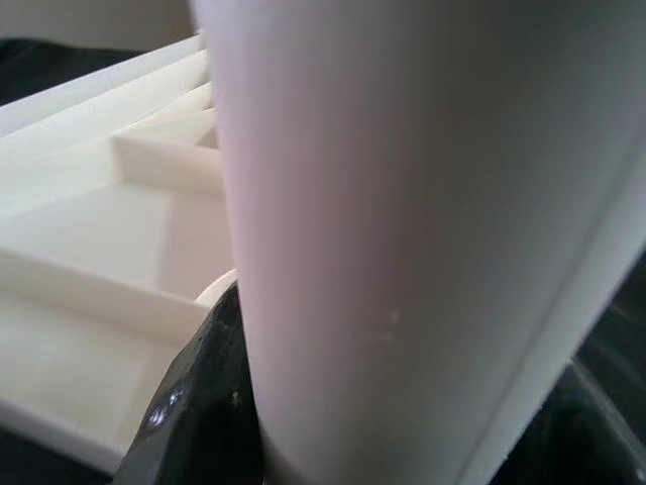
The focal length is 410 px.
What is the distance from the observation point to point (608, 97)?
0.137 feet

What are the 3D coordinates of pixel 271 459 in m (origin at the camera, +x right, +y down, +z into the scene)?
(-0.008, 0.034, 0.063)

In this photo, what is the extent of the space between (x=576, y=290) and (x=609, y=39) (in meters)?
0.031

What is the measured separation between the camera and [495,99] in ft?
0.136

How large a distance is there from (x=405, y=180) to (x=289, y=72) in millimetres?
18

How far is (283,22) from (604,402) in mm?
69

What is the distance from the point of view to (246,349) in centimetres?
6.3

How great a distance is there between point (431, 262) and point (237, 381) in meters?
0.033

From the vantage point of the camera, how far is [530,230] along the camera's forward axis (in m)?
0.047

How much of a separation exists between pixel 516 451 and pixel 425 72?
0.057m

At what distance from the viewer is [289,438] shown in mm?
59

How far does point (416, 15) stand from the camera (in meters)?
0.039

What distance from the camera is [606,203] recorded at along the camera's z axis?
0.048 m

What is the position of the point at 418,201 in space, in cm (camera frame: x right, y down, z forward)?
(1.1, -0.4, 4.7)

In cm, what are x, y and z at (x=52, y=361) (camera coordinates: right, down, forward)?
(-11.5, 5.3, 17.3)

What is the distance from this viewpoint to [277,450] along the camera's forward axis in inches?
2.41

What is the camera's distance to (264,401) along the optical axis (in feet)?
0.198

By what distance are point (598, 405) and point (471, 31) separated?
56 mm
